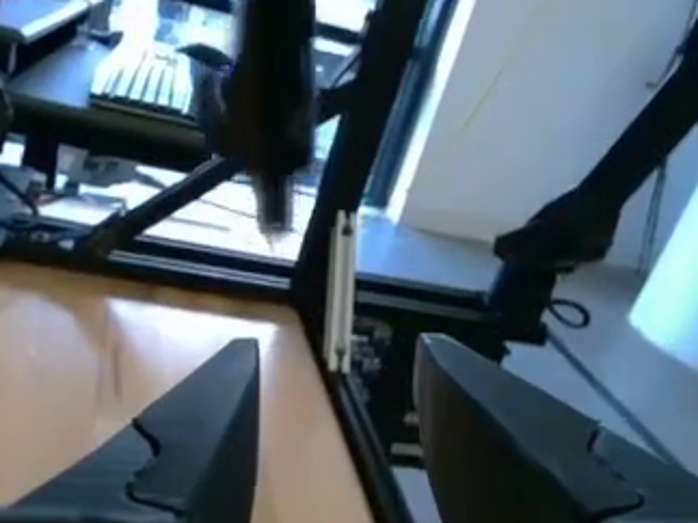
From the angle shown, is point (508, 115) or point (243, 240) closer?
point (243, 240)

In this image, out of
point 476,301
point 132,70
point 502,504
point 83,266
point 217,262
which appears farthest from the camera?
point 132,70

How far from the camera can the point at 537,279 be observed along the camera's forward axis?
81.4cm

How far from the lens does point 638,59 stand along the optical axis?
12.290 ft

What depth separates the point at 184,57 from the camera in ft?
4.344

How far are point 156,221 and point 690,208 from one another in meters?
3.559

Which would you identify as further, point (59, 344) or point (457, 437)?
point (59, 344)

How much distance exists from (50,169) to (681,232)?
3445 mm

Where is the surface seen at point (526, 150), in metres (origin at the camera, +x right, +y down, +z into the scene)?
(0.911, -0.588, 3.814)

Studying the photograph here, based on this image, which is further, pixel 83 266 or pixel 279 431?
pixel 83 266

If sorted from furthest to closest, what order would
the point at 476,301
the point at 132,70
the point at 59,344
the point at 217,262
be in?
the point at 132,70, the point at 476,301, the point at 217,262, the point at 59,344

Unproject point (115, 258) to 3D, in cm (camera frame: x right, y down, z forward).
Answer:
(-23.0, -0.3, 66.6)

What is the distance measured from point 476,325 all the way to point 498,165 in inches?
123.29

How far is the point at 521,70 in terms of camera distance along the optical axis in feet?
11.868

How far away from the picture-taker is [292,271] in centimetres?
76.4

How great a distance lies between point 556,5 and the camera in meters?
3.507

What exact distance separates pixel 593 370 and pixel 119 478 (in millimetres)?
3356

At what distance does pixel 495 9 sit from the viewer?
344.6 centimetres

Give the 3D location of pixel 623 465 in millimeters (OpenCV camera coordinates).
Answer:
(25, 19, 69)

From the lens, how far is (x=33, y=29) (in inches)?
37.04

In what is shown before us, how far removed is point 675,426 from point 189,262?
2.753 m

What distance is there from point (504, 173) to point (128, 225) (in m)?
3.376

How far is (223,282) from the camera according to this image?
710 mm
